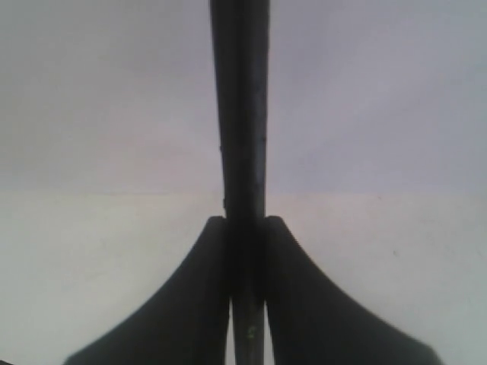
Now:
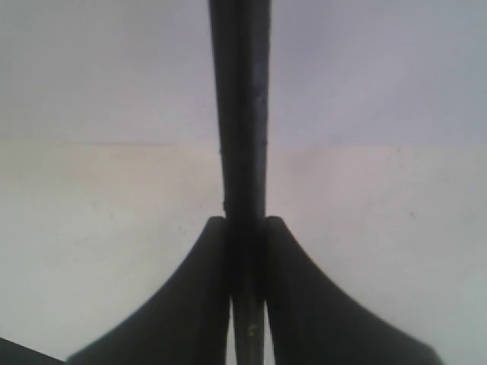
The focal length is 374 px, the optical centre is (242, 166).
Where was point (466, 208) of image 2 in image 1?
[441, 249]
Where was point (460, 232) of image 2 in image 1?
[438, 270]
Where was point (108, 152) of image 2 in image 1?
[116, 200]
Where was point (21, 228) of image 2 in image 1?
[34, 264]
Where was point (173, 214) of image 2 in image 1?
[173, 253]
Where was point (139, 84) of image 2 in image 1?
[147, 145]
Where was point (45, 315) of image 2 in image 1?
[50, 342]
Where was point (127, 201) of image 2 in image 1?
[131, 241]
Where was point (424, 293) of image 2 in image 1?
[407, 325]
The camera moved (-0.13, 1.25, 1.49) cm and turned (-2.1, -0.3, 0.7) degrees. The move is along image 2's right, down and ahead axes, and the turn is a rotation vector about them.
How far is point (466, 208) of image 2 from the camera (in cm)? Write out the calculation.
In image 1: (441, 249)
Lens distortion: small
Corrected for the turn = (441, 249) rotated by (2.1, 0.3, -0.7) degrees = (443, 233)
Shift in y = 233 - 208 = 25 px
Pixels from centre = 233 - 166 = 67 px
Depth = (focal length × move down - pixels from centre × move ahead) / shift = (374 × 1.25 - 67 × 1.49) / 25 = (467.5 - 99.83) / 25 = 367.67 / 25 = 14.7 cm
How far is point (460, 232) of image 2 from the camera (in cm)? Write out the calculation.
In image 1: (438, 270)
Lens distortion: small
Corrected for the turn = (438, 270) rotated by (2.1, 0.3, -0.7) degrees = (440, 253)
Shift in y = 253 - 232 = 21 px
Pixels from centre = 253 - 166 = 87 px
Depth = (focal length × move down - pixels from centre × move ahead) / shift = (374 × 1.25 - 87 × 1.49) / 21 = (467.5 - 129.63) / 21 = 337.87 / 21 = 16.1 cm
